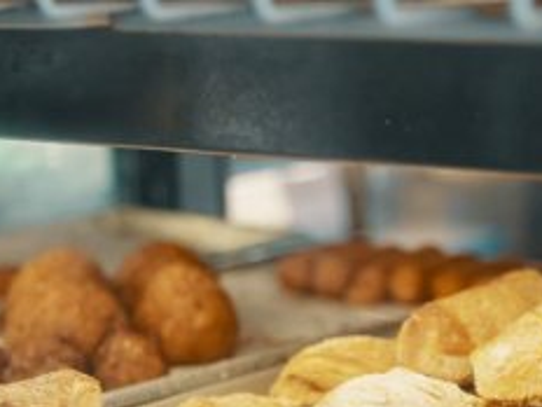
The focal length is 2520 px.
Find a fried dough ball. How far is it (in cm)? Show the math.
Pixel: (59, 305)
Edges: (5, 321), (110, 291)
Size in the image = sqrt((110 - 5)^2 + (321 - 291)^2) = 109 px
Real size ≈ 5.9 cm
Depth = focal length * real size / size in the image = 2520 * 5.9 / 109 = 136.4 cm
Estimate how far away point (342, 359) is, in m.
1.14
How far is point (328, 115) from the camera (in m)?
0.88
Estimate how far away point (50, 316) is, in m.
1.34
